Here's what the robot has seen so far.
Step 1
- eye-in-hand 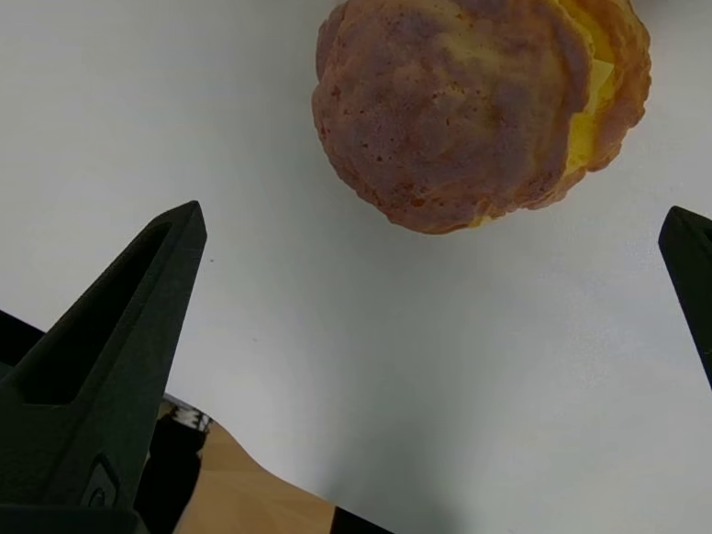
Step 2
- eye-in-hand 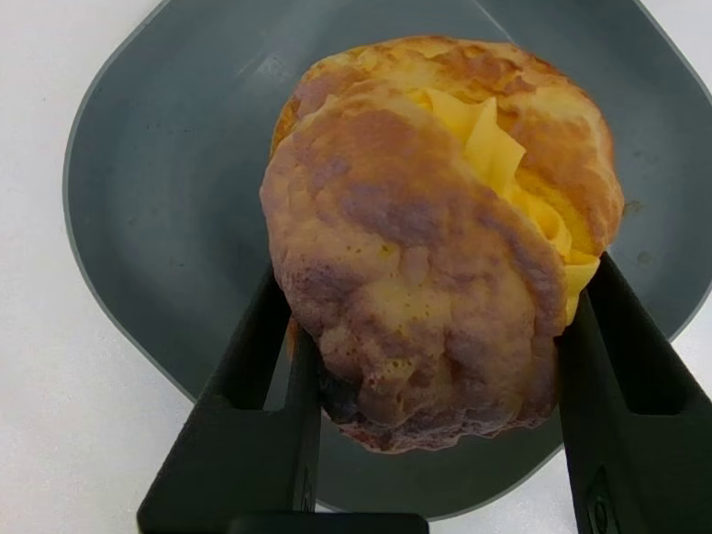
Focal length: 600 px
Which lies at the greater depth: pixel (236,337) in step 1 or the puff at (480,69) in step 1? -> pixel (236,337) in step 1
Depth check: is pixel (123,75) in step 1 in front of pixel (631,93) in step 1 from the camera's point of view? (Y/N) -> N
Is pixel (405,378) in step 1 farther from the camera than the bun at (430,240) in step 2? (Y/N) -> Y
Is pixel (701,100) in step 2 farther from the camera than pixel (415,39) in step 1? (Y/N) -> Y
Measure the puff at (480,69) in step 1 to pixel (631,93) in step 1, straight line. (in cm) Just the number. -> 4.2
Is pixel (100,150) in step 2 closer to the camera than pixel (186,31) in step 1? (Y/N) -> Y
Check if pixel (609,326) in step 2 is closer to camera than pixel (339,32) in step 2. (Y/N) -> Y
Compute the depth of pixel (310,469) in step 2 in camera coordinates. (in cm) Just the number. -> 9.0
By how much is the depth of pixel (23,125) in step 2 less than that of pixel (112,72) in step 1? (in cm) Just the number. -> 3.8
